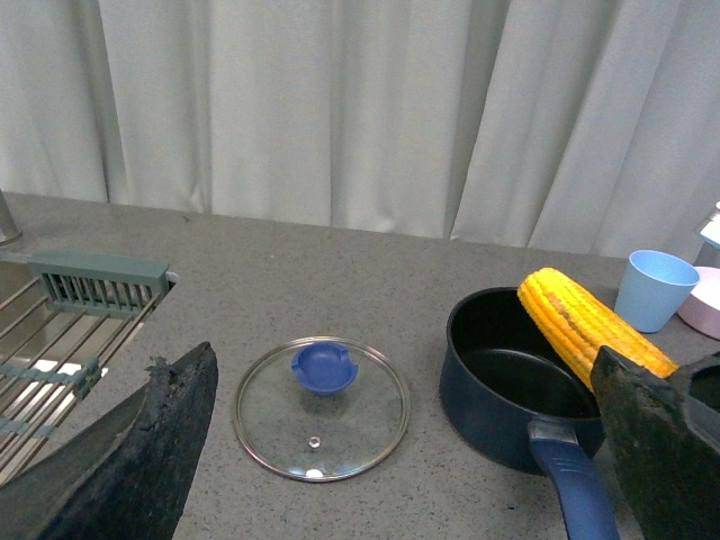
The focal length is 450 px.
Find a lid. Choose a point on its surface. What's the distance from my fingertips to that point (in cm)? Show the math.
Where the fingertips would meet: at (405, 358), depth ≈ 10.2 cm
Lid: at (323, 408), depth ≈ 43.1 cm
Forward = object depth − fingertip depth = 43.1 − 10.2 = 32.9 cm
Right of the fingertips ≈ -4.5 cm
Down from the fingertips ≈ 10.8 cm
Total distance = √(forward² + right² + down²) = √(32.9² + (-4.5)² + 10.8²) = 34.9 cm
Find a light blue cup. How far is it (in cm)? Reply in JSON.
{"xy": [655, 290], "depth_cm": 52.0}
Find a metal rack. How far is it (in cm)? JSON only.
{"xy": [56, 339], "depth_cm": 60.1}
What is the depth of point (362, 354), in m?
0.496
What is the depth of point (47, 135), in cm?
71.1
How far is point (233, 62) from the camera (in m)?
0.621
